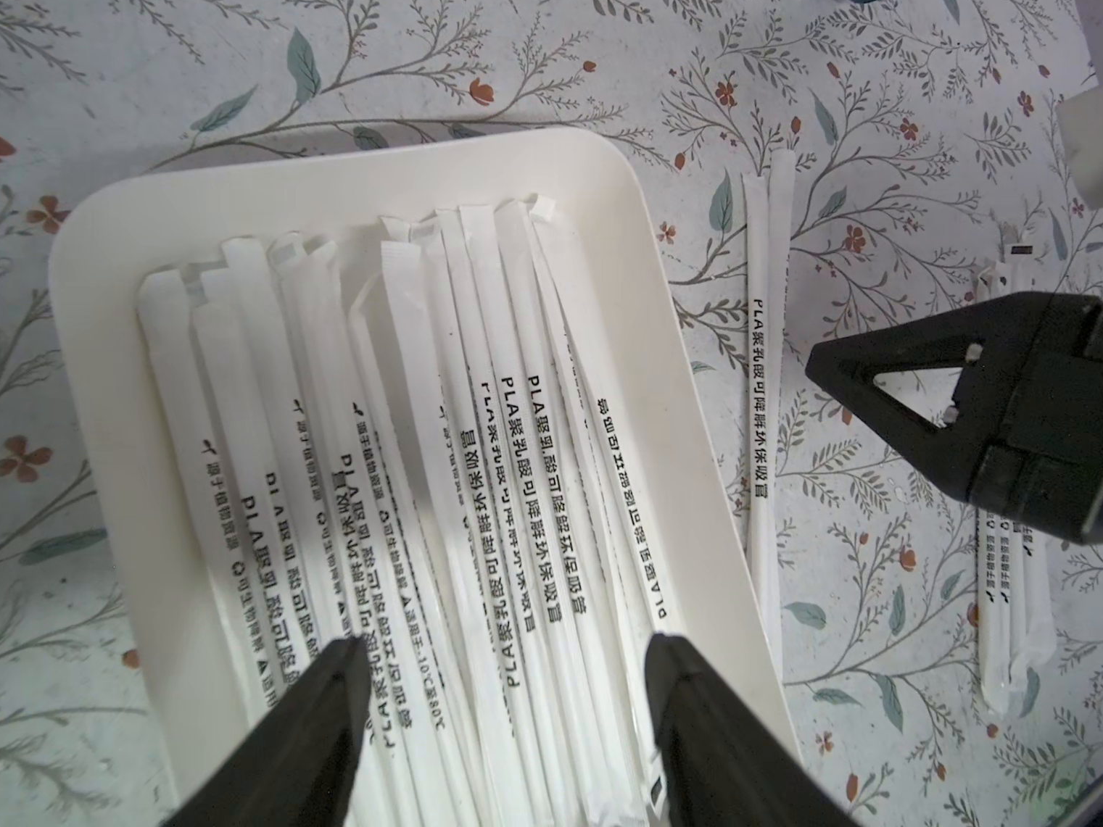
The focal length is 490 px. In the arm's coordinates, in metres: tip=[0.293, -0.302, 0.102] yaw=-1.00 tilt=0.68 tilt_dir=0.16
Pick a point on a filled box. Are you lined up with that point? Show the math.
Filled box: at (339, 188)
Spot straight below the gripper: (457, 573)
Gap right in the picture ≈ -0.043 m
Gap up in the picture ≈ 0.122 m
Picture right, in the arm's axes = (cos(yaw), sin(yaw)) = (cos(-1.00), sin(-1.00)) = (0.540, -0.841)
Picture up, in the arm's axes = (-sin(yaw), cos(yaw)) = (0.841, 0.540)
Move = gap right × picture right + gap up × picture up = -0.043 × (0.540, -0.841) + 0.122 × (0.841, 0.540) = (0.079, 0.102) m
Goal = tip + move = (0.293, -0.302) + (0.079, 0.102) = (0.372, -0.200) m
Distance to move = √(0.079² + 0.102²) = 0.129 m
Lined up (within 0.02 m)? 0.129 ≥ 0.02, so no
